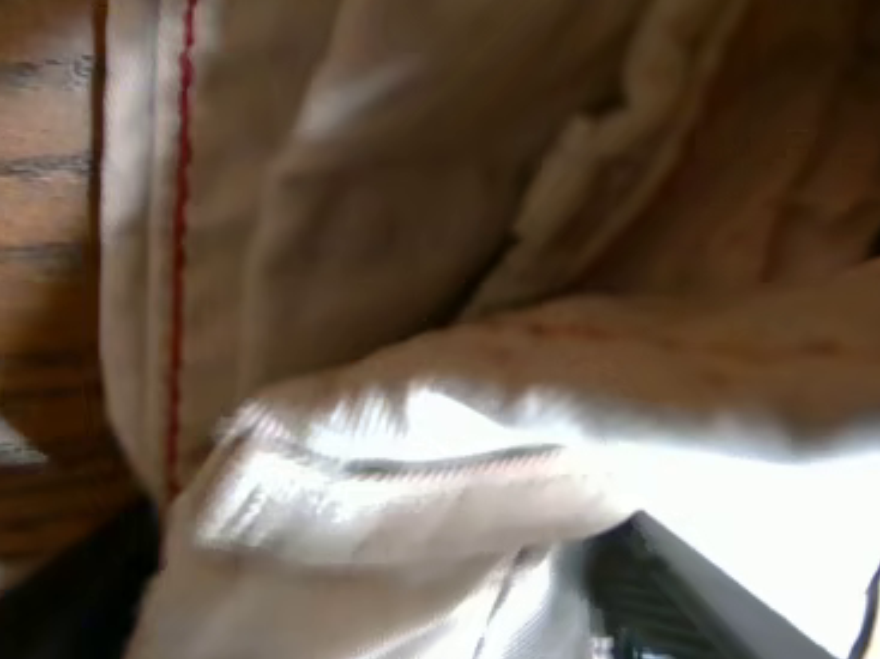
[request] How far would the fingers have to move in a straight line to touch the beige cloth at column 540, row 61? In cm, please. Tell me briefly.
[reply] The separation between the fingertips and the beige cloth at column 540, row 61 measures 5.9 cm.
